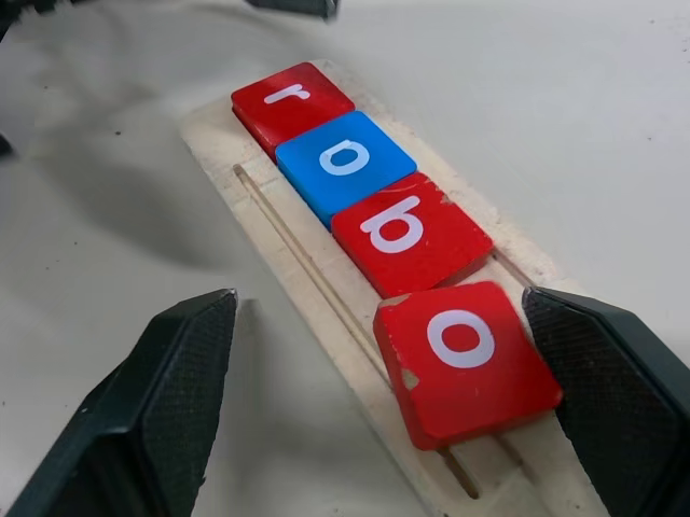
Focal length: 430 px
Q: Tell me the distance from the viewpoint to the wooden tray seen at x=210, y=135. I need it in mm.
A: 141 millimeters.
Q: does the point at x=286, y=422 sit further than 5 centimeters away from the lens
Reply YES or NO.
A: YES.
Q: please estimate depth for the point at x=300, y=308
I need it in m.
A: 0.108 meters.
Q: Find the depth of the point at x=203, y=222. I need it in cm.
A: 12.4 centimeters.
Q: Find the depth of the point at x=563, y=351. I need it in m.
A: 0.083 meters.
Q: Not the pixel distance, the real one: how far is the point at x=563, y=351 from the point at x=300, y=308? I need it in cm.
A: 6.0 centimeters.
